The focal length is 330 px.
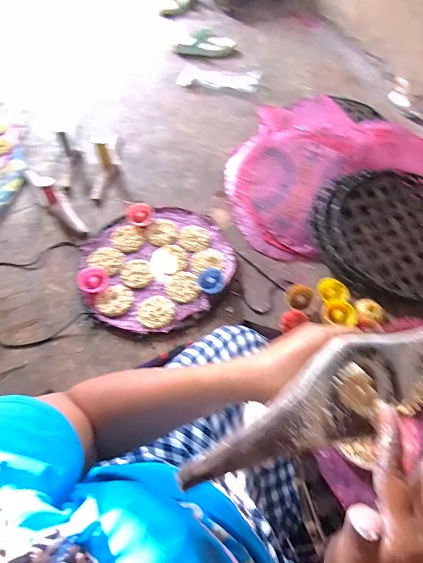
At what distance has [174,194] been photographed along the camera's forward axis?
943mm

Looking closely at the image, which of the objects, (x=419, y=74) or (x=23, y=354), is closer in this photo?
(x=23, y=354)

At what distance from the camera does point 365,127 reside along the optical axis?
3.314 ft

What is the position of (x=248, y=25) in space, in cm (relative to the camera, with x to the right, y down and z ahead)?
(16.1, -110.6, 143.7)

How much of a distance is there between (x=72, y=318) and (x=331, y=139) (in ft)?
2.697

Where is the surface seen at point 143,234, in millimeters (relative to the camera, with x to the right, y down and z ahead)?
(-168, -116, 828)

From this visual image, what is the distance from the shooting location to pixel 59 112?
112.3 cm

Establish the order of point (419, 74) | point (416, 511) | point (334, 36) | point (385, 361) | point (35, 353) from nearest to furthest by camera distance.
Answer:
1. point (416, 511)
2. point (385, 361)
3. point (35, 353)
4. point (419, 74)
5. point (334, 36)

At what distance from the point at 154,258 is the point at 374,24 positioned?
119.1 cm

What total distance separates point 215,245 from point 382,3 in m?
1.068

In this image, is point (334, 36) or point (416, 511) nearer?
point (416, 511)

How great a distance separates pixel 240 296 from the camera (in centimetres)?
76.2

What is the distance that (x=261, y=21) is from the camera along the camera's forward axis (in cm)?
144.9

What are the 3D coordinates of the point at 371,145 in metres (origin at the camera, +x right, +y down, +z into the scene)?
(0.452, -0.383, 0.940)

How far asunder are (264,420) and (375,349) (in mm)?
106

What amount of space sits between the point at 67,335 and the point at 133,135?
676 millimetres

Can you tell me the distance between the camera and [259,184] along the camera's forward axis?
898 millimetres

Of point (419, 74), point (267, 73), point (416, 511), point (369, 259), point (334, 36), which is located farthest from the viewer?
point (334, 36)

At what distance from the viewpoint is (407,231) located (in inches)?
31.93

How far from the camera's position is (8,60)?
45.91 inches

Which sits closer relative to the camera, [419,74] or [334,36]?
[419,74]

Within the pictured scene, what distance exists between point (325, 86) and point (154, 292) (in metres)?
0.995

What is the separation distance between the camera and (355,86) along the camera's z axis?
119.9cm
